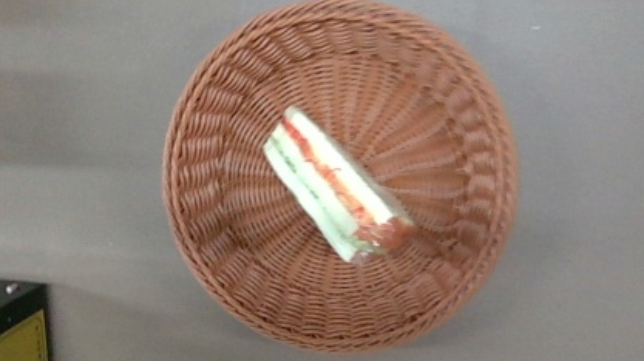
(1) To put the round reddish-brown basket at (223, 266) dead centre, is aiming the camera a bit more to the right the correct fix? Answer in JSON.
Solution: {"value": "no"}
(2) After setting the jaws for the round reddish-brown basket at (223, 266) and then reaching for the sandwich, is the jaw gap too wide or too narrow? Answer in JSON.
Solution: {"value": "too wide"}
